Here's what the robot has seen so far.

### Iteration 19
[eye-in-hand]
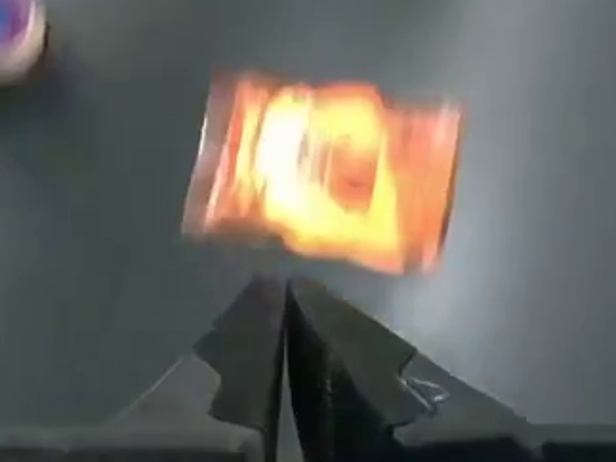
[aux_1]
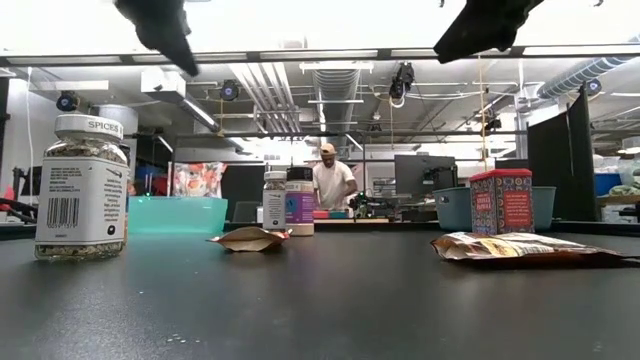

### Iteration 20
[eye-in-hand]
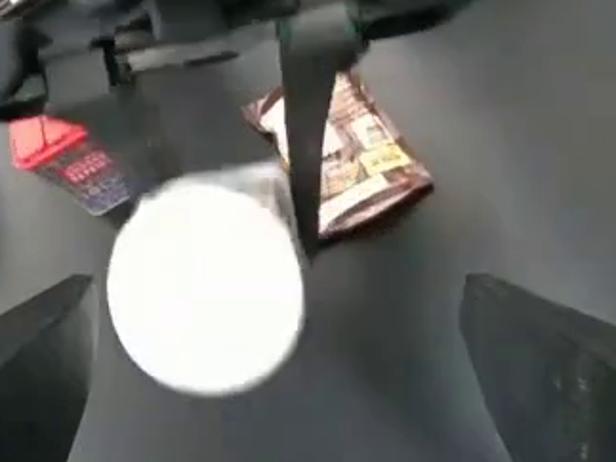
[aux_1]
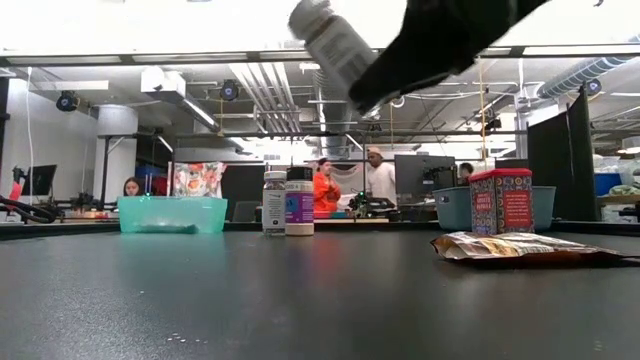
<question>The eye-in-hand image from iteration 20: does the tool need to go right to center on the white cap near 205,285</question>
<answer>No</answer>
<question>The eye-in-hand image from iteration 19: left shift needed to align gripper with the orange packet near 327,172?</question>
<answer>No</answer>
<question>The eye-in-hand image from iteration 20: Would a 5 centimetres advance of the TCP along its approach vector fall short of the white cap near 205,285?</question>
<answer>No</answer>
